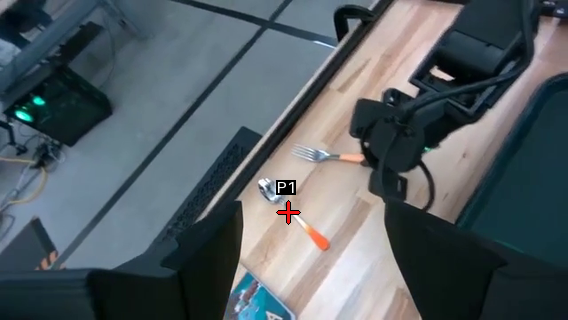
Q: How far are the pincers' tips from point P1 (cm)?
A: 41.7 cm in a straight line.
